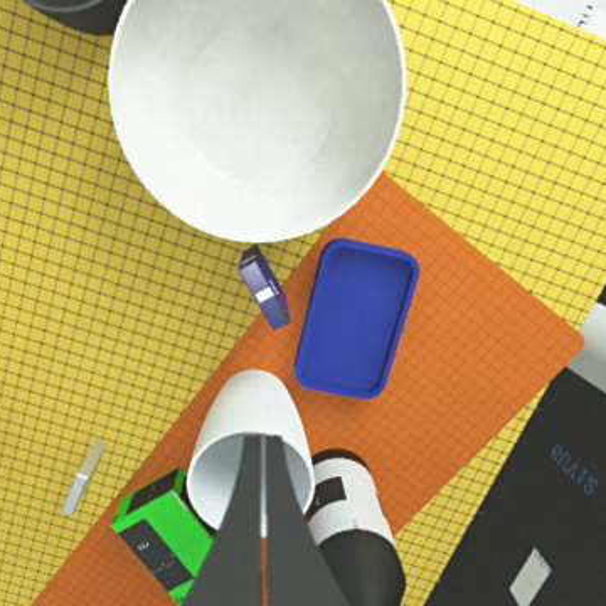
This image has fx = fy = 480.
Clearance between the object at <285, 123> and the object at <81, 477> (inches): 8.3 inches
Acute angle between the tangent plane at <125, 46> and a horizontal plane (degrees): 83°
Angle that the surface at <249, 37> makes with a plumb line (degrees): 90°
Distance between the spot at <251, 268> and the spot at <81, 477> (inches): 8.3 inches
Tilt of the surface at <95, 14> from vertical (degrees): 0°
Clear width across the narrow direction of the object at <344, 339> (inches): 2.5 inches
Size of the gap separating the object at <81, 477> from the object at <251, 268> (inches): 7.4 inches
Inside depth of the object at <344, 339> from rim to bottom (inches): 0.3 inches
